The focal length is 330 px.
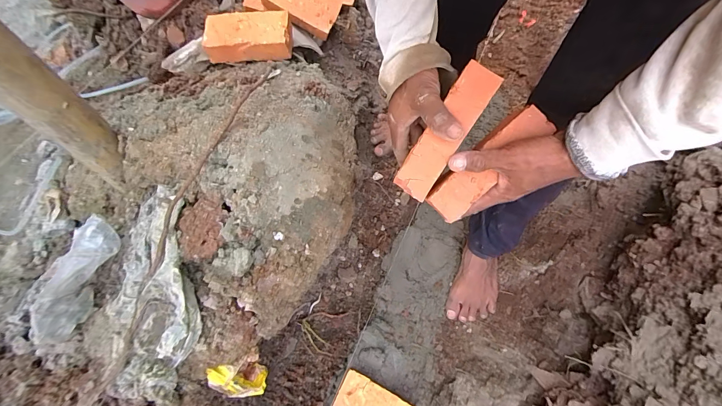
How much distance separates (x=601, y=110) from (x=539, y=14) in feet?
3.811

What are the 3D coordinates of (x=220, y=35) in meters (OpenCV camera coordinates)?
(-0.257, -0.306, 0.596)

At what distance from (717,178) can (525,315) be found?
0.371 meters

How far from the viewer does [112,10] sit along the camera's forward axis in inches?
33.33

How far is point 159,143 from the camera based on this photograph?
1.414ft

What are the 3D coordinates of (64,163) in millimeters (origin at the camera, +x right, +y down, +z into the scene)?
(-548, -73, 604)

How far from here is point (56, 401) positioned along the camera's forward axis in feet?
1.394

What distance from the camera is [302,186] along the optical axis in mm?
403

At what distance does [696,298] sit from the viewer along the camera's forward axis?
40.8 cm

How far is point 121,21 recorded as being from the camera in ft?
2.757

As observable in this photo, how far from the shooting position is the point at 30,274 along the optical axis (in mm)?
606

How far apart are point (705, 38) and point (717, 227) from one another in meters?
0.315

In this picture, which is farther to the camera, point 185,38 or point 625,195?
point 185,38

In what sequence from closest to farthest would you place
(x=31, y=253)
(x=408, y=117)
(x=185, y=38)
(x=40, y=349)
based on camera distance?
(x=408, y=117)
(x=40, y=349)
(x=31, y=253)
(x=185, y=38)

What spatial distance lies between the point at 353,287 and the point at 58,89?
0.586 m

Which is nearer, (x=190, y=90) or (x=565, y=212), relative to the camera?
(x=190, y=90)

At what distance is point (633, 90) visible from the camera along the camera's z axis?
27.7cm

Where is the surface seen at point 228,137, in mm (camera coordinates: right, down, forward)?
(-163, -81, 402)

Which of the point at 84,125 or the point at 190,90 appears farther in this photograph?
the point at 190,90

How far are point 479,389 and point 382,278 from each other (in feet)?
0.972

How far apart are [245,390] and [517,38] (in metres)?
1.326

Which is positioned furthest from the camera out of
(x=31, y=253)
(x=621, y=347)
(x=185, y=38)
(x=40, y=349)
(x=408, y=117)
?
(x=185, y=38)

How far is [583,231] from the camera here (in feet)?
2.172
